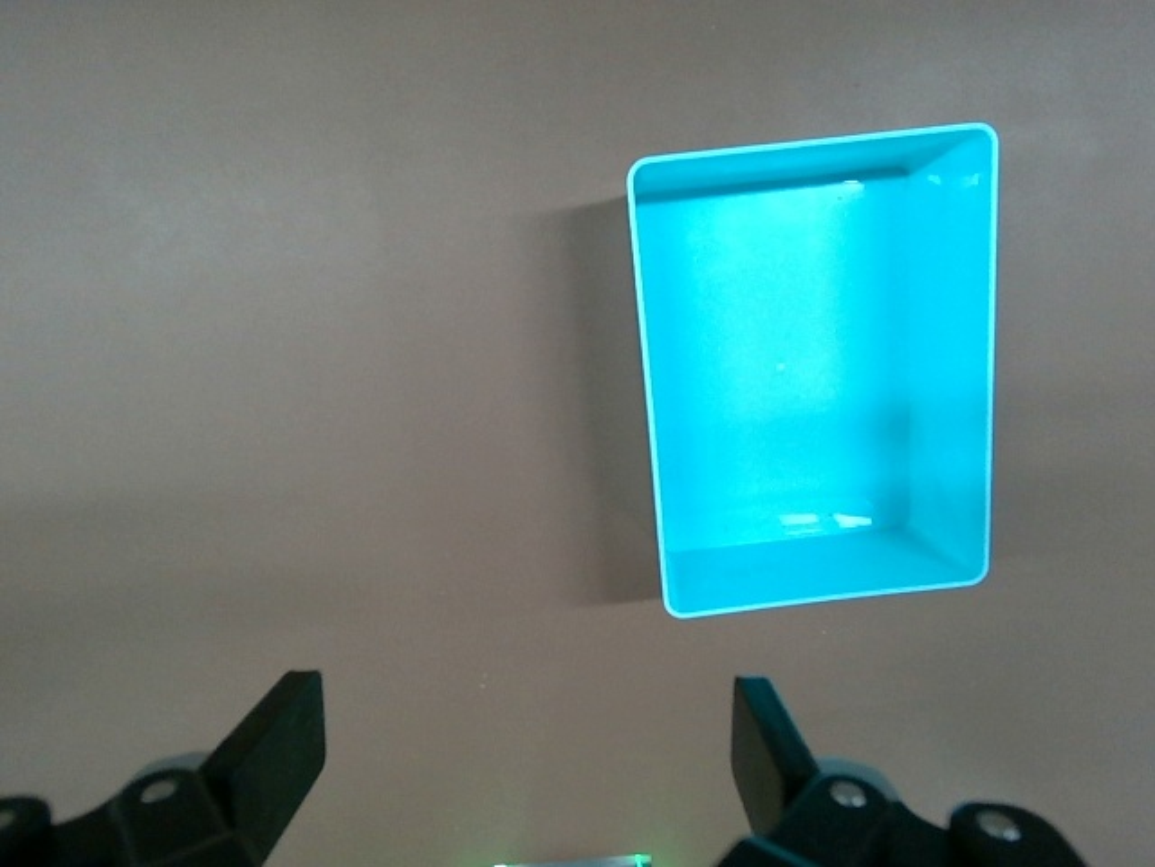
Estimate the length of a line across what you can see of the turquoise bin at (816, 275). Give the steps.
Physical size ≈ 25.0 cm
Edges: (646, 386), (991, 356)
Apparent size = √((991 − 646)² + (386 − 356)²) = 346 px
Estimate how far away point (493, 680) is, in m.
0.63
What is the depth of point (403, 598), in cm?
61.3
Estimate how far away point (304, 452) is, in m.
0.58
